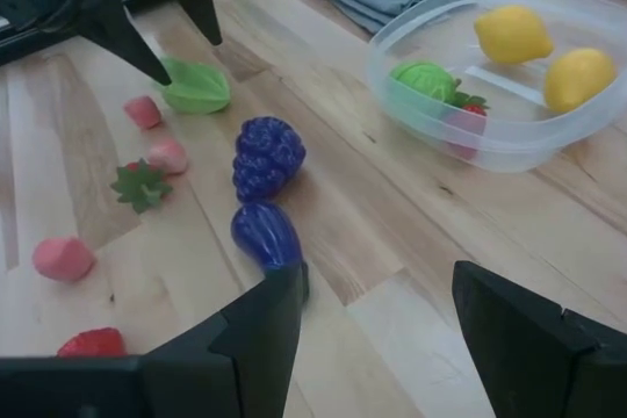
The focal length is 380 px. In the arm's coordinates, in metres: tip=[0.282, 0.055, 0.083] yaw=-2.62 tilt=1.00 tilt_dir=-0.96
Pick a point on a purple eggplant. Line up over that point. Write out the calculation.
Purple eggplant: pixel (262, 236)
Going straight down, the gripper lands at: (391, 369)
Gap right in the picture: about -0.070 m
Gap up in the picture: about 0.071 m
Picture right, in the arm's axes = (cos(yaw), sin(yaw)) = (cos(-2.62), sin(-2.62)) = (-0.867, -0.498)
Picture up, in the arm's axes = (-sin(yaw), cos(yaw)) = (0.498, -0.867)
Move = gap right * picture right + gap up * picture up = -0.070 * (-0.867, -0.498) + 0.071 * (0.498, -0.867) = (0.096, -0.027) m
Target = tip + move = (0.282, 0.055) + (0.096, -0.027) = (0.378, 0.028) m
Distance to move = sqrt(0.096^2 + (-0.027)^2) = 0.100 m
Lined up before the move (within 0.02 m)? 0.100 >= 0.02, so no
